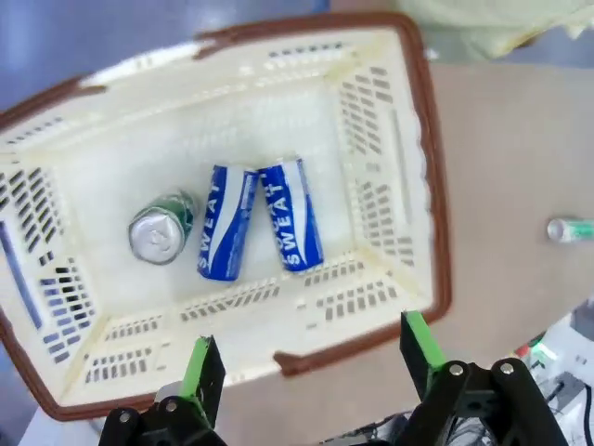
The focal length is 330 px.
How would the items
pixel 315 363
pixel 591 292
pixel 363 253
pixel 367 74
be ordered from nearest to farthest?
pixel 315 363, pixel 367 74, pixel 363 253, pixel 591 292

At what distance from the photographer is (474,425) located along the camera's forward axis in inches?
33.55

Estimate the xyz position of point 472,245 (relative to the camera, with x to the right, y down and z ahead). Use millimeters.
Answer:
(287, 9, 517)

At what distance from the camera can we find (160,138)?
0.364m

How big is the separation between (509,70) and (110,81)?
0.587 m

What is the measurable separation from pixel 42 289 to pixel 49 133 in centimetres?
15.3

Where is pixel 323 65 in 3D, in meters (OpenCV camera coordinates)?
(0.022, -0.186, 0.323)

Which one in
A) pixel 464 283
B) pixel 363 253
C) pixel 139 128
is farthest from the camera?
pixel 464 283

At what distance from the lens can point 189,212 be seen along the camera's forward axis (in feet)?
1.110

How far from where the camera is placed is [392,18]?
19.7 cm

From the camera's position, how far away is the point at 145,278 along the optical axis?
1.320 feet

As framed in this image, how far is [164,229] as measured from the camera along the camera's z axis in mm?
270

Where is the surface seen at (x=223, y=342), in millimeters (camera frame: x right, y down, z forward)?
(-76, 97, 303)

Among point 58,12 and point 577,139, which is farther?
point 577,139

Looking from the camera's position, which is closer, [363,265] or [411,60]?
[411,60]

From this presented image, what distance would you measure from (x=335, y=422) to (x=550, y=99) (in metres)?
0.747

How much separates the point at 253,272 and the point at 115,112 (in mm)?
257

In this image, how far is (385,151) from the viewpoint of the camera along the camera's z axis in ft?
0.994

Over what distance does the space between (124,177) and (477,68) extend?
54.2 cm

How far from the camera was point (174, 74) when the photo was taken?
21.6 cm

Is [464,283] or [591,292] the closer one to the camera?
[464,283]

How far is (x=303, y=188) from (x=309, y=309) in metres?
0.139

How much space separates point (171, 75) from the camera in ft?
0.704
